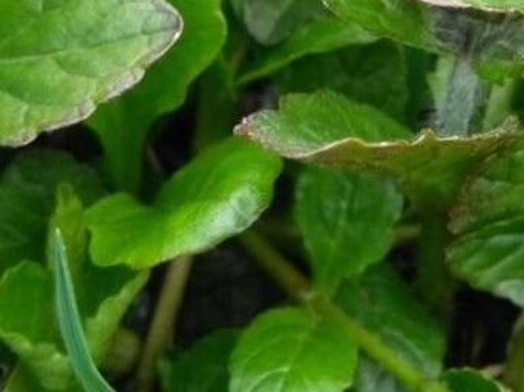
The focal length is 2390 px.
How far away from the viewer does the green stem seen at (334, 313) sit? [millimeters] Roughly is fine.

282 mm

